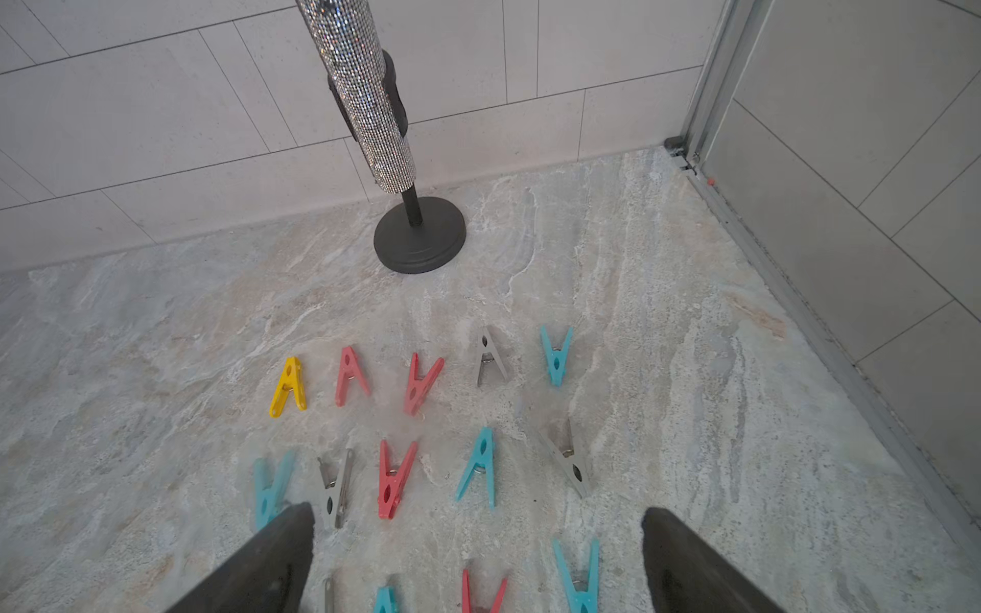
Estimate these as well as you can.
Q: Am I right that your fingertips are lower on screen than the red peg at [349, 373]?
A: yes
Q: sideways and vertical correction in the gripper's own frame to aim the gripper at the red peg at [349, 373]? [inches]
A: left by 4.8 in, down by 3.8 in
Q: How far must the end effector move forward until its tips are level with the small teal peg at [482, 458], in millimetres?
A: 132 mm
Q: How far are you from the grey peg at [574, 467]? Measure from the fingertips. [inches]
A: 7.3 in
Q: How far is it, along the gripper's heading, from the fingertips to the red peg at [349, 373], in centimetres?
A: 20.9 cm
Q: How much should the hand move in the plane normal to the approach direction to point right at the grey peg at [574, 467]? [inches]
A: right by 2.8 in, down by 4.6 in
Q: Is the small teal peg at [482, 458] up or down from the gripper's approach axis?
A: down
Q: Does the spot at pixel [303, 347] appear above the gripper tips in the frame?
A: yes
